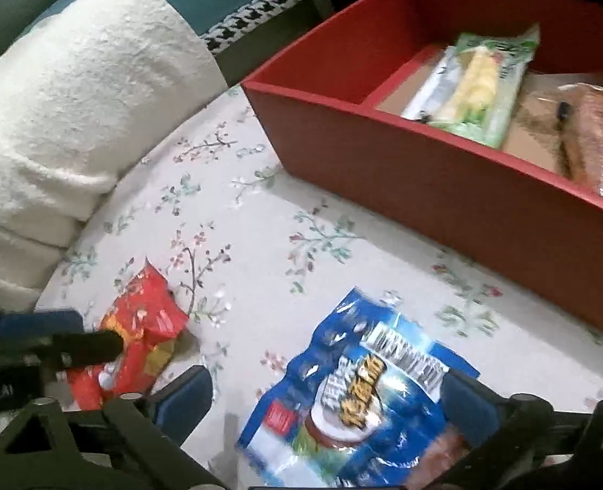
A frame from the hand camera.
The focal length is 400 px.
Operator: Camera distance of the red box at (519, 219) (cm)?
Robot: Estimated at 13.2 cm.
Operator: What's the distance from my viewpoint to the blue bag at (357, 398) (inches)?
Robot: The camera is 5.6 in from the blue bag at (357, 398).
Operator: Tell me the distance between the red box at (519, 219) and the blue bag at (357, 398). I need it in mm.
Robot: The distance is about 90 mm.
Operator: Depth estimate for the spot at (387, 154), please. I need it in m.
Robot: I'd say 0.164 m.
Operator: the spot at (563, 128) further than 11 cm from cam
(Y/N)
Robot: Y
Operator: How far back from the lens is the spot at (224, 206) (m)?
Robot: The depth is 0.262 m.
